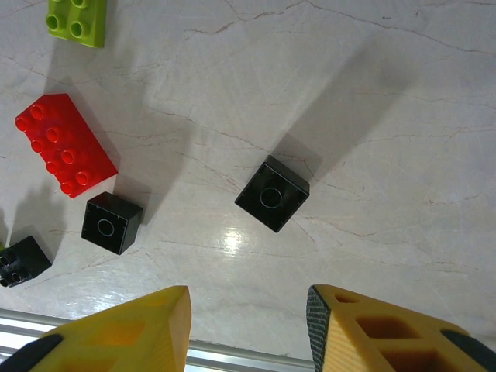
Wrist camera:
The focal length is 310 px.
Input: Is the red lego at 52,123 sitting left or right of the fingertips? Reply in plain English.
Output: For alignment with the red lego at 52,123, the direction of travel is left.
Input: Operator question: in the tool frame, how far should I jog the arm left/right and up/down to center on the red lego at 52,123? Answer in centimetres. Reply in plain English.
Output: The in-plane displacement from the gripper axis to the red lego at 52,123 amounts to 12.4cm to the left and 2.4cm up.
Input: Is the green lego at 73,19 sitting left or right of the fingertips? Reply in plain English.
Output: For alignment with the green lego at 73,19, the direction of travel is left.
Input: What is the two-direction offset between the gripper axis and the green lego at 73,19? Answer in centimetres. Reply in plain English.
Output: In the gripper's own frame, pointing the fingers straight at the green lego at 73,19 calls for a shift of 10.3cm to the left and 8.2cm up.
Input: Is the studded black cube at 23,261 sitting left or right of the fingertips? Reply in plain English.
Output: For alignment with the studded black cube at 23,261, the direction of travel is left.
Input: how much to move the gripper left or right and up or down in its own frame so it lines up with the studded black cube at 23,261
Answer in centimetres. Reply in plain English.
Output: Aligning the claw with the studded black cube at 23,261 in the gripper's frame takes 18.0cm to the left and 8.8cm down.
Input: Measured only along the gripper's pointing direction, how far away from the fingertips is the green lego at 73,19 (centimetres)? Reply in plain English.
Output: Projected onto the approach axis, the distance from the fingertips to the green lego at 73,19 comes to 13.4cm.
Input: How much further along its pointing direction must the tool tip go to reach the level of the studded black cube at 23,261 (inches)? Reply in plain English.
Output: The axial distance from the jaws to the studded black cube at 23,261 is 4.8in.
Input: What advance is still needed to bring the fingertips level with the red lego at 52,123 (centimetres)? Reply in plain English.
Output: In the gripper's forward direction, the gap from the tips to the red lego at 52,123 measures 12.2cm.
